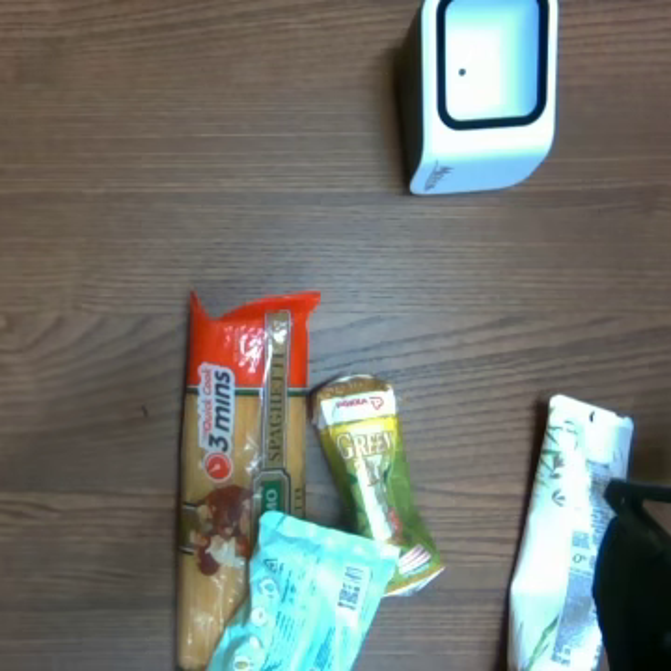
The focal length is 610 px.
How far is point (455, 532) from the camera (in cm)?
42.7
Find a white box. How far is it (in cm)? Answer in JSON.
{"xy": [478, 49], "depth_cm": 38.1}
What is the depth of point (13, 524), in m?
0.414
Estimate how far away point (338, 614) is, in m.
0.350
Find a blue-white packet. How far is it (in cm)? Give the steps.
Pixel: (321, 569)
Edge pixels: (249, 590), (366, 630)
Span in the image = √((366 - 249)² + (630 - 590)²) = 124 px
Actual span ≈ 7.1 cm
Distance from the camera = focal length · actual span / span in the image = 610 · 7.1 / 124 = 34.9 cm
